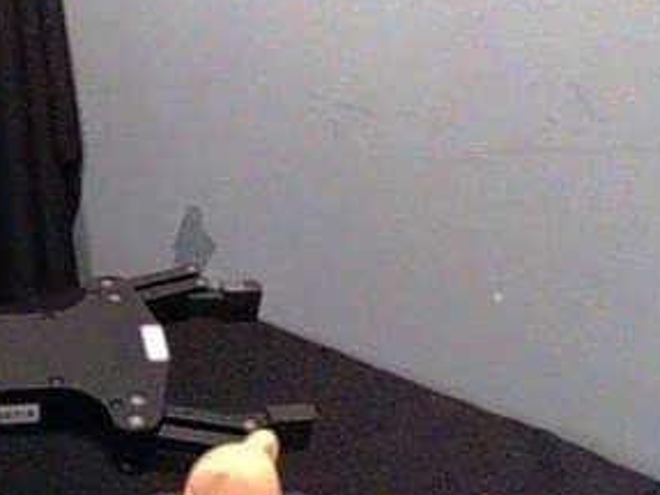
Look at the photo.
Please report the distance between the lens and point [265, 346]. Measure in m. Estimated at 0.712 m.
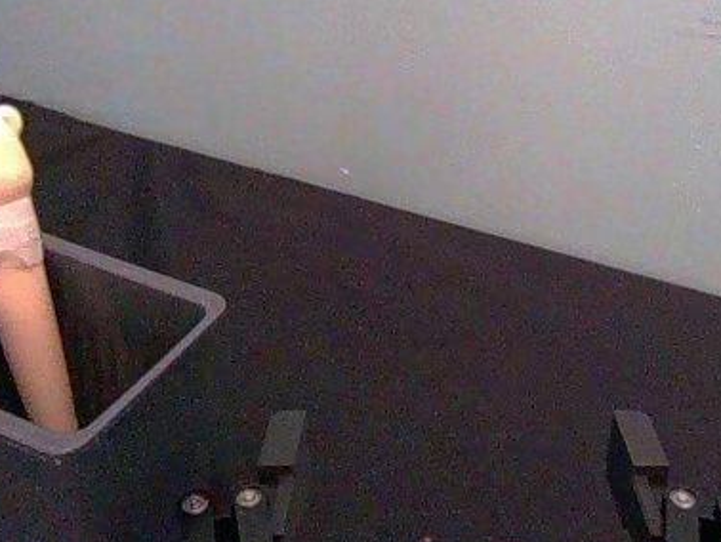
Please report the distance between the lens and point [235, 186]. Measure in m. Estimated at 0.472 m.
